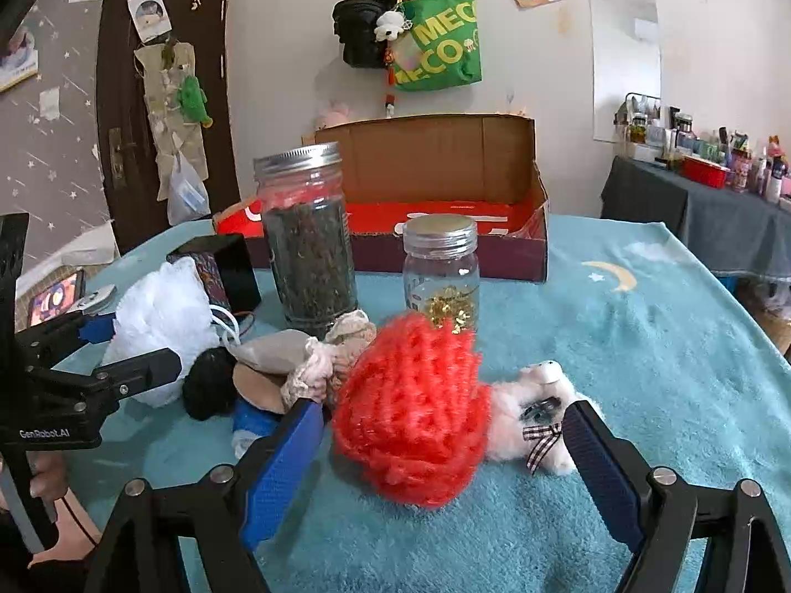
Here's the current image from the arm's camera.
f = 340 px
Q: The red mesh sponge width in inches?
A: 2.1
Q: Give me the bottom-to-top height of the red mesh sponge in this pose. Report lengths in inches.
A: 2.1
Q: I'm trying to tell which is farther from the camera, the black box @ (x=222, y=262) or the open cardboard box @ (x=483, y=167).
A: open cardboard box
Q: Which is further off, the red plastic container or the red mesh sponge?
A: red plastic container
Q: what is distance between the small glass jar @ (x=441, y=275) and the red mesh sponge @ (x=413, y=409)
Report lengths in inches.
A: 3.6
